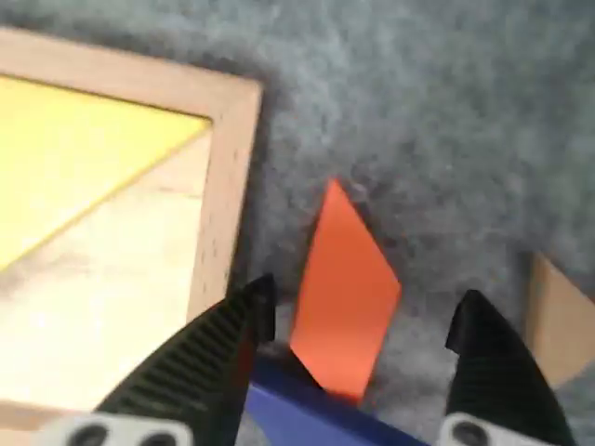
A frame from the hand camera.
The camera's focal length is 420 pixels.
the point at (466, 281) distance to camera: 122 millimeters
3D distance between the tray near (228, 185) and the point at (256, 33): 37 millimeters
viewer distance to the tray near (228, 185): 107 millimeters
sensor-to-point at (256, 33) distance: 101 millimeters
